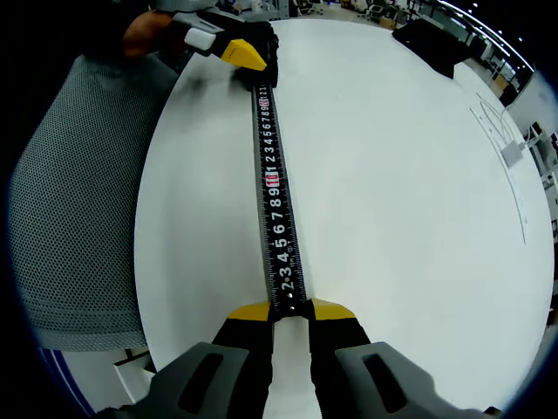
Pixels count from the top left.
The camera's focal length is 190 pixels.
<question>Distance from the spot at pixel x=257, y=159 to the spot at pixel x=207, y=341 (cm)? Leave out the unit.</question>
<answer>16.2</answer>
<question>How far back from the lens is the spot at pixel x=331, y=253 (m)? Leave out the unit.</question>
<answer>0.134</answer>
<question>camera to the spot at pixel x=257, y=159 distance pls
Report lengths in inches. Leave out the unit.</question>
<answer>5.9</answer>
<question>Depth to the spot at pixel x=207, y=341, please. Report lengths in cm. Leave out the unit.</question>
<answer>11.8</answer>
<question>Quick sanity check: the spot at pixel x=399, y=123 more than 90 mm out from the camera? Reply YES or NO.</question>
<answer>YES</answer>
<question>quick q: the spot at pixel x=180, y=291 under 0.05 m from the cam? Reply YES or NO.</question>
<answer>NO</answer>
